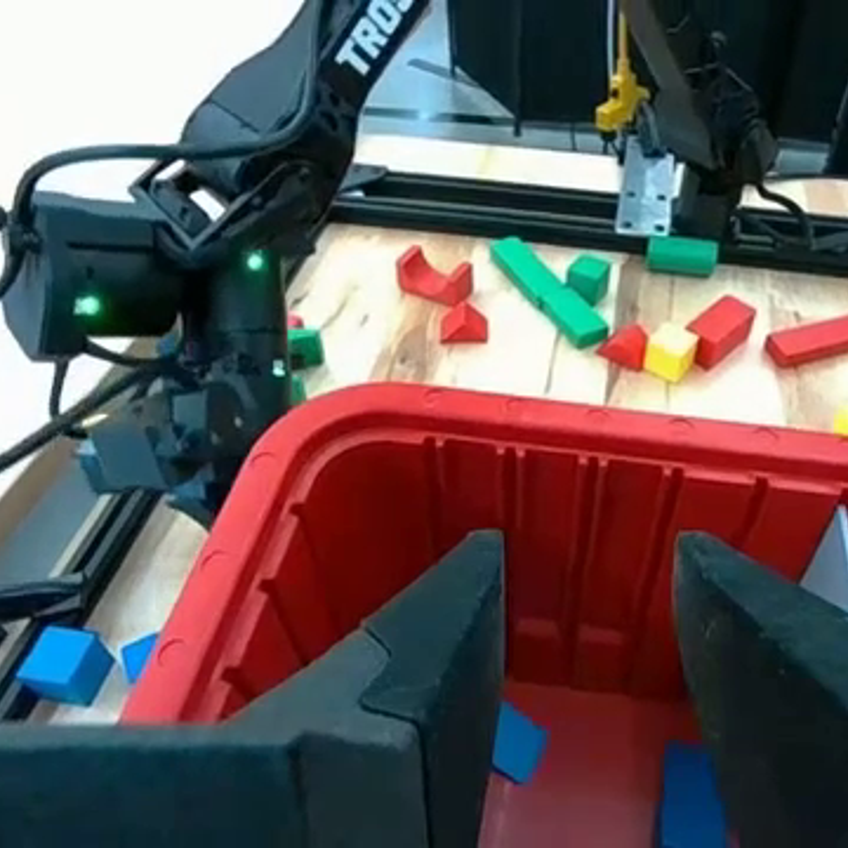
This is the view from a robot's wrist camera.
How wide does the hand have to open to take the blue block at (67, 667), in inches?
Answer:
1.6 in
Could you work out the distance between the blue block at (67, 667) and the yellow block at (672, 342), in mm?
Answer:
450 mm
